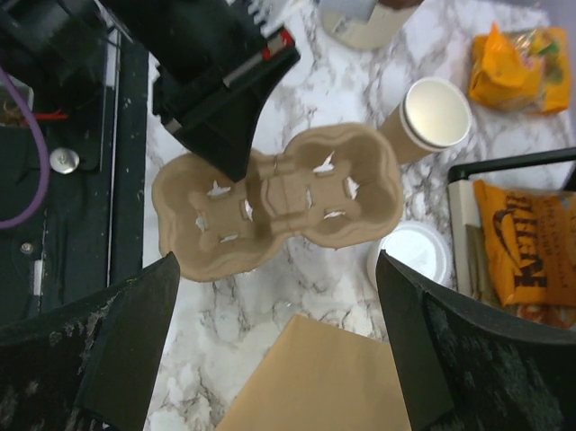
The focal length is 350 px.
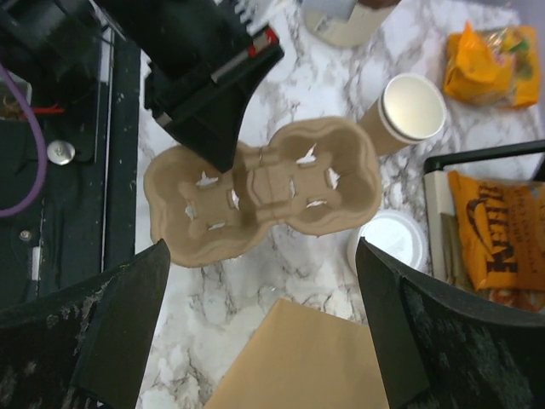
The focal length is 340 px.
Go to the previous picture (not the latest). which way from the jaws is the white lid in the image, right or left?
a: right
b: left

a

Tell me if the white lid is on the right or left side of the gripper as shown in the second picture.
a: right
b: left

a

